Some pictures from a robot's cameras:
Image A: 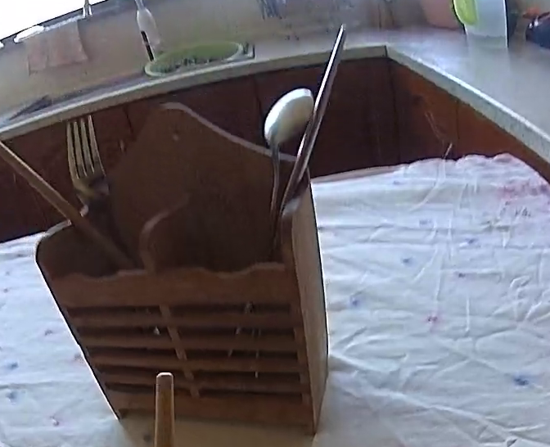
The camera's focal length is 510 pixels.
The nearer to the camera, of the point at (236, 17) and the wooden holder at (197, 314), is the wooden holder at (197, 314).
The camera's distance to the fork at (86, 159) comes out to 307 millimetres.
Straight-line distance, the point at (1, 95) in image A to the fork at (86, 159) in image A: 1825 millimetres.
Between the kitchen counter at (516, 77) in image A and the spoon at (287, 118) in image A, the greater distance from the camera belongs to the kitchen counter.
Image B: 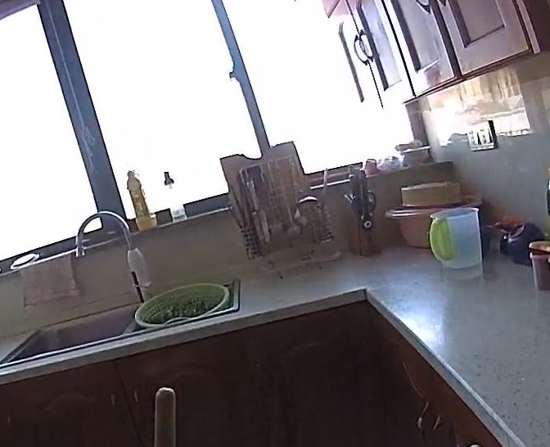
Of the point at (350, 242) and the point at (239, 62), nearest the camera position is the point at (350, 242).
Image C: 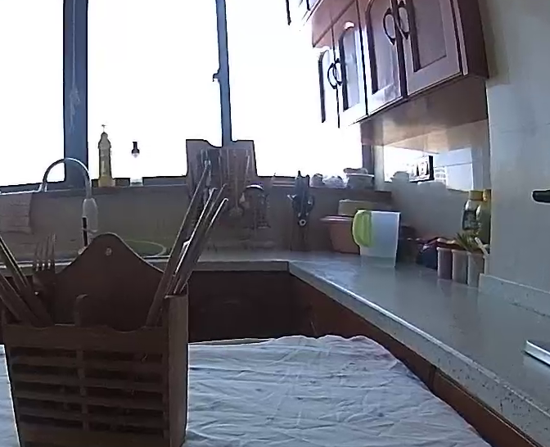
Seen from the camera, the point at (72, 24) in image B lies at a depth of 1944 millimetres.
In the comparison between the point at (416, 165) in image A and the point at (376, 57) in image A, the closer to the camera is the point at (416, 165) in image A.
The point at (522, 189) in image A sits 529 millimetres from the camera.
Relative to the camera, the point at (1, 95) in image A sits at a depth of 1784 millimetres.
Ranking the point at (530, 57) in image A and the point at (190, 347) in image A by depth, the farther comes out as the point at (530, 57) in image A.
